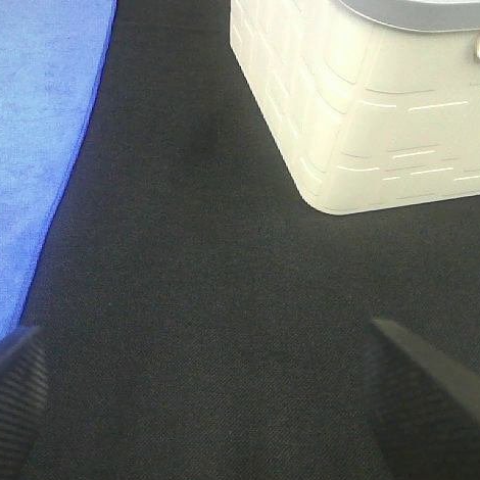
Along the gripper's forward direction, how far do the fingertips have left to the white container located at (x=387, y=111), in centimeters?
26.3 centimeters.
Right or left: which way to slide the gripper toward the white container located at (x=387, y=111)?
Right.
